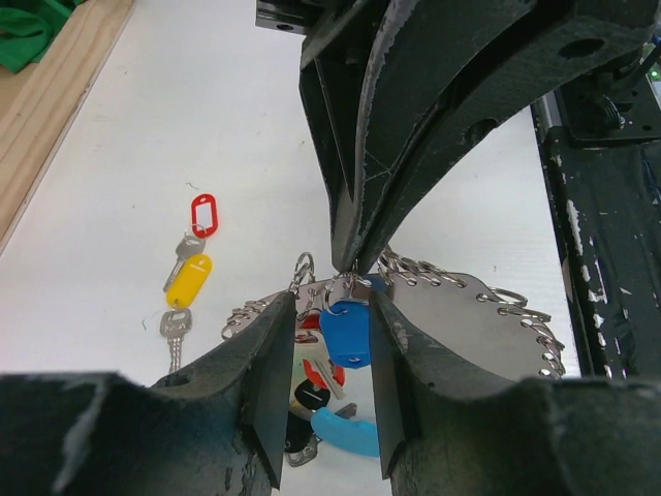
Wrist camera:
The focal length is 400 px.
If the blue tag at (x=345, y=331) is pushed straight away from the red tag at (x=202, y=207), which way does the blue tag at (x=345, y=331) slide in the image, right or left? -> right
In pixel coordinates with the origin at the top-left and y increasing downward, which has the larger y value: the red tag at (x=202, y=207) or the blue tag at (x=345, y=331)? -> the blue tag
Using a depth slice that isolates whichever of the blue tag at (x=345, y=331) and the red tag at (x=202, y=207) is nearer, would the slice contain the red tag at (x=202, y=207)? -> no
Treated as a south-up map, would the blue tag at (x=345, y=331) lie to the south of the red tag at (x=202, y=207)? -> no
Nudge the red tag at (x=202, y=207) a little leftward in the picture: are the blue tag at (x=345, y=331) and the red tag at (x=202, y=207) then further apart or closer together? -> further apart
